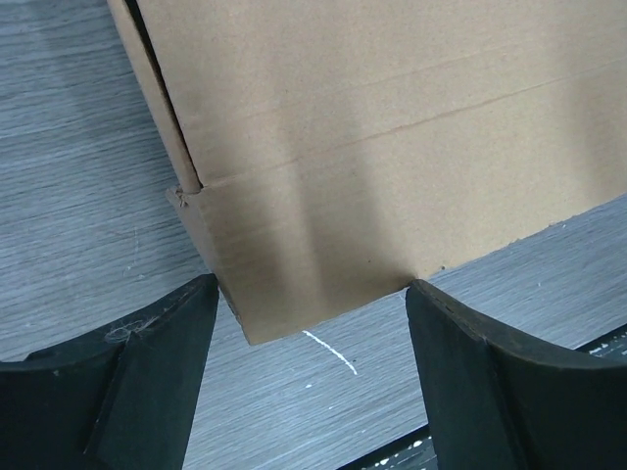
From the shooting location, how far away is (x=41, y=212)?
6.29 inches

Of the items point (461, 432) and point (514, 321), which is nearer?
point (461, 432)

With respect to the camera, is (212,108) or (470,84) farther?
(470,84)

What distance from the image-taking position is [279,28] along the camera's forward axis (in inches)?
4.50

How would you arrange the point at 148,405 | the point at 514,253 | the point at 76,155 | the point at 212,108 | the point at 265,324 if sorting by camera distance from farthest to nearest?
the point at 514,253
the point at 76,155
the point at 265,324
the point at 212,108
the point at 148,405

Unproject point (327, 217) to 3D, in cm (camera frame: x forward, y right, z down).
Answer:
(13.1, 0.5, -0.7)

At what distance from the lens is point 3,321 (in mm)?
163

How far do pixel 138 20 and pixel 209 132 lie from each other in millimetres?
36

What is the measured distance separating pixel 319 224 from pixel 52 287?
126 millimetres

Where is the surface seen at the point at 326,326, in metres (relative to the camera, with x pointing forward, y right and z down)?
(0.219, 0.007, 0.051)

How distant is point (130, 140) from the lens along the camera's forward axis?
165 millimetres

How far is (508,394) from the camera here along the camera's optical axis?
71mm

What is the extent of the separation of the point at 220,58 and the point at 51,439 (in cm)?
10.0

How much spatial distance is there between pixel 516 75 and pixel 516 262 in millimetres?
153

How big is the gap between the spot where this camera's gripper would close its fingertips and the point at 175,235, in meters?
0.072

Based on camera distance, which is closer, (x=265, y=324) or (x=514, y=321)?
(x=265, y=324)

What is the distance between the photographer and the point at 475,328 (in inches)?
3.63

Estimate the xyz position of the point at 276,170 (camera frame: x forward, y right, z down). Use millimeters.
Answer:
(123, -12, -21)

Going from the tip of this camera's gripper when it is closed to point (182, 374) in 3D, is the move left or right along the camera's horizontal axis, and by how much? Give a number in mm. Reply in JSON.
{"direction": "left", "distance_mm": 36}

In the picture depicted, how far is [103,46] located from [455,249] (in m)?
0.164

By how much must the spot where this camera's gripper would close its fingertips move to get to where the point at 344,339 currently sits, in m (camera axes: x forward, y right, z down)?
(0.075, 0.020, 0.043)

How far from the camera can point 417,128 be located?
0.134 metres

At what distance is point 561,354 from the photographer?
0.245 feet

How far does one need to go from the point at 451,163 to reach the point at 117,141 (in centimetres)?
13.8

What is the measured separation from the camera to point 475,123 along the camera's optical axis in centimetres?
14.1

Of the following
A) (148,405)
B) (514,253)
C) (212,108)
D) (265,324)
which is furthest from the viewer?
(514,253)

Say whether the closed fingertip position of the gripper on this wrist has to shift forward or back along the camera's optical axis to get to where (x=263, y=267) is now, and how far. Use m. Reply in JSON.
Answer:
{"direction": "back", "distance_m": 0.020}
